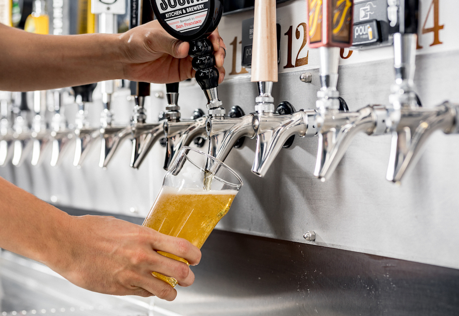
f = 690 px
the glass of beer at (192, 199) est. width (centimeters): 8.0
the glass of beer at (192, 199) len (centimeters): 15.4
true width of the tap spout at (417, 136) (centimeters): 3.3
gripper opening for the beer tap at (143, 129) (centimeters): 4.7
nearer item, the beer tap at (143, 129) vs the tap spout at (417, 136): tap spout
